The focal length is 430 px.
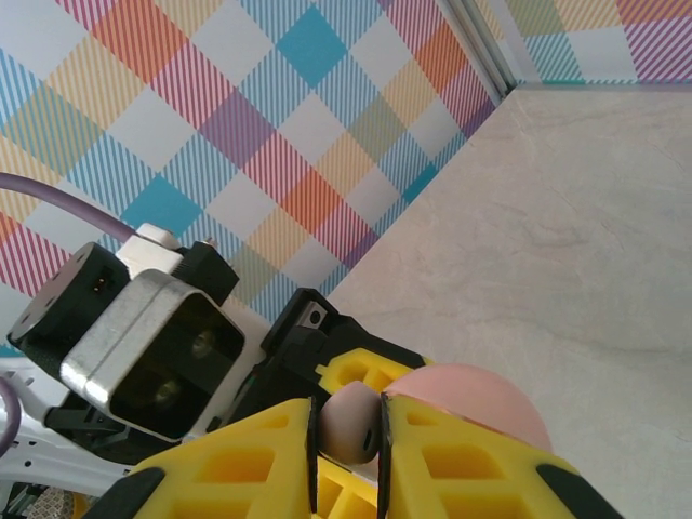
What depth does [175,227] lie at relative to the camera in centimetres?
67.0

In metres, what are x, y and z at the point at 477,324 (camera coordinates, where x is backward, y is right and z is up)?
(-0.522, 0.168, -0.079)

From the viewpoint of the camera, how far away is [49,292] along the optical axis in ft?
0.667

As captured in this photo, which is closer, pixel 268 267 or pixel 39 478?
pixel 39 478

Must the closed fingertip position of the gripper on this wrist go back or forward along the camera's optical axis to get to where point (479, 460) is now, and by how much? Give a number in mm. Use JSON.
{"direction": "back", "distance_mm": 25}

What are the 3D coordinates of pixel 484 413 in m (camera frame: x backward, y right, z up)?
(-0.103, 0.035, -0.037)

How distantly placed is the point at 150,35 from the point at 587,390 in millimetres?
673

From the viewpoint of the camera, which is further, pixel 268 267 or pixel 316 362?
pixel 268 267

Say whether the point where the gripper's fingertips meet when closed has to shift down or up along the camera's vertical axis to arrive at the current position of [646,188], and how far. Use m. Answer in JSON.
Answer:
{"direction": "up", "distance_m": 0.118}

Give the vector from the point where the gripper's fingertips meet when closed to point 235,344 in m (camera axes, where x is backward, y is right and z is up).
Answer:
(-0.057, -0.039, 0.006)

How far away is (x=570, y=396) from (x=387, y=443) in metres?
0.409

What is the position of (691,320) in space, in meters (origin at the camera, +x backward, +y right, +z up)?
(-0.378, 0.315, -0.054)

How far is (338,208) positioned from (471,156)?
0.250 meters

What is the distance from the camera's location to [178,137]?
0.628 metres

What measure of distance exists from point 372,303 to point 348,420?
1.942 feet

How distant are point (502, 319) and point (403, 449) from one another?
475 millimetres

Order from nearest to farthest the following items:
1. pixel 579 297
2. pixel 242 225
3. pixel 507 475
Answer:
1. pixel 507 475
2. pixel 579 297
3. pixel 242 225

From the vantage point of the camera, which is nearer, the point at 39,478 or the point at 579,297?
the point at 39,478

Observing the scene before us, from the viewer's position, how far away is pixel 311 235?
775 millimetres

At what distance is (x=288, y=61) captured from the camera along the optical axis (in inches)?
25.76

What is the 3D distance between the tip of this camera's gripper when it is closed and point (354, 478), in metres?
0.051

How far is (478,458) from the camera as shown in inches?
2.69

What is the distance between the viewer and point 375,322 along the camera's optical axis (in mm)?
641

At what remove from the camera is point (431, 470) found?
70 mm

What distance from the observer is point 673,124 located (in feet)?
1.673

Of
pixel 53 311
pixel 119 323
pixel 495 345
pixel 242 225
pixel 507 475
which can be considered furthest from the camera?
pixel 242 225

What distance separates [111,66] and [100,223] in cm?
50.9
